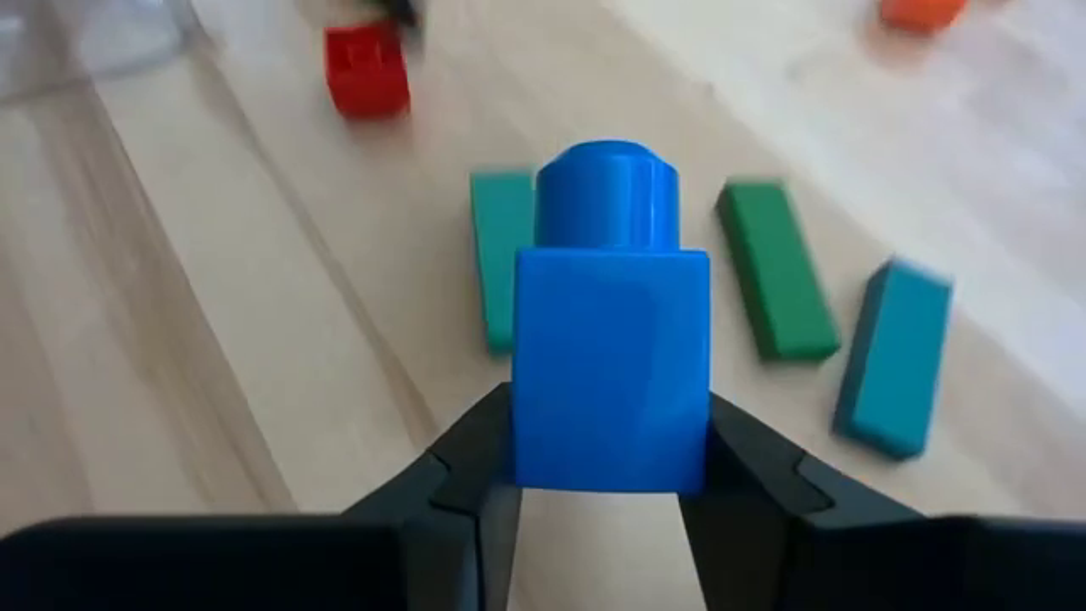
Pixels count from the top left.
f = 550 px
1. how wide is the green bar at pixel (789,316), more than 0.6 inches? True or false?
true
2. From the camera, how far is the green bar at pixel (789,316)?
7.4 inches
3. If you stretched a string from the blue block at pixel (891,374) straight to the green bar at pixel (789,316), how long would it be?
1.4 inches
